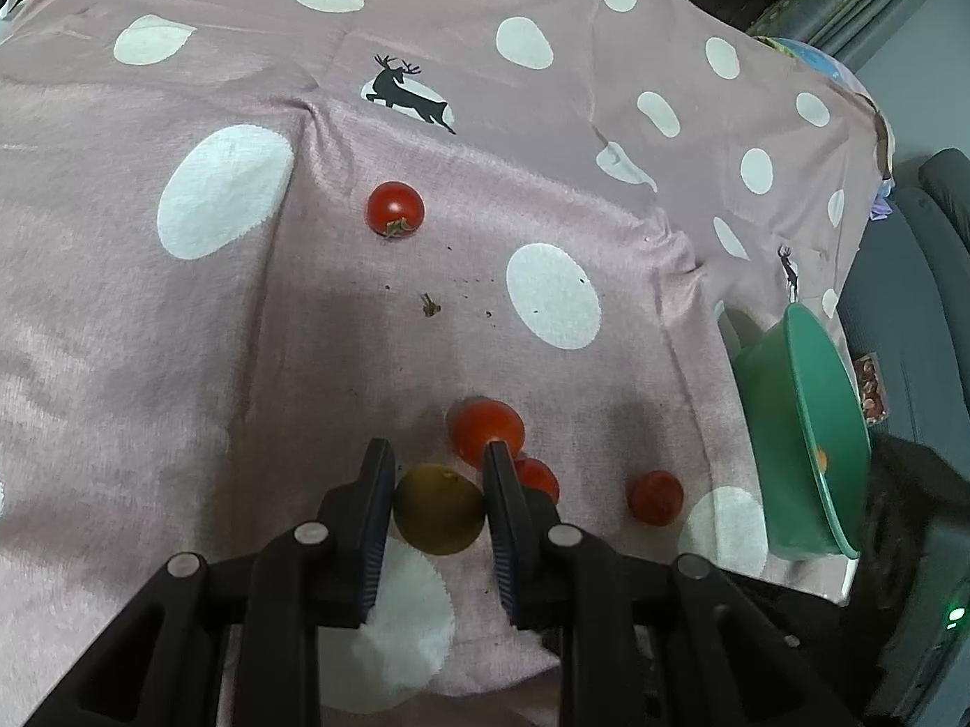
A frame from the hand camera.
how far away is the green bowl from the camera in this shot roughly 180 mm
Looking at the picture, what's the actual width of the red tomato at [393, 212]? roughly 28 mm
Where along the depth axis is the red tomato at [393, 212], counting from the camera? roughly 192 mm
